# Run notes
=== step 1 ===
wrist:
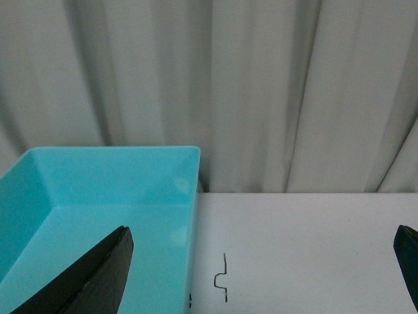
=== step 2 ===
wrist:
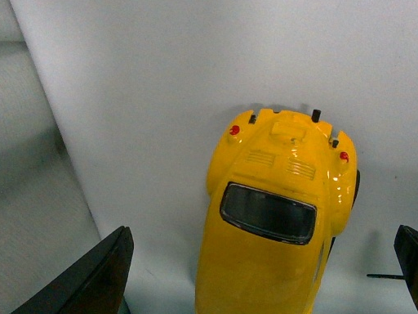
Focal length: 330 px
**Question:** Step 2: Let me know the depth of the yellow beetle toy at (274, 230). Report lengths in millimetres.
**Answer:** 84

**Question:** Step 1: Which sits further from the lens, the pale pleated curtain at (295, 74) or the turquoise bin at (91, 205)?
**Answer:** turquoise bin

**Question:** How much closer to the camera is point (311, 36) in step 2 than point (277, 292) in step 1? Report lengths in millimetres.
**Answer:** 281

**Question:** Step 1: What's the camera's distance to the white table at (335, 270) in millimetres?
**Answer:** 399

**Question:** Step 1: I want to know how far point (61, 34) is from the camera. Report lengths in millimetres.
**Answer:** 398

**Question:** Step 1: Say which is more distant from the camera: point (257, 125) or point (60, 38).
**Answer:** point (257, 125)

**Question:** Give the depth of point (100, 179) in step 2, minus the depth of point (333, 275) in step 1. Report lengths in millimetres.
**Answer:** -243

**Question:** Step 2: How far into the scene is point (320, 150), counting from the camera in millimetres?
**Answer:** 88

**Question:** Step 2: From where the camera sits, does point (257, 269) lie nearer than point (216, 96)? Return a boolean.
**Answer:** true

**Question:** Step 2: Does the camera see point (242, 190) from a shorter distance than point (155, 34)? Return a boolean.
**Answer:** true

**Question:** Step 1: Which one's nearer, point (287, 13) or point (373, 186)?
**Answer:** point (287, 13)

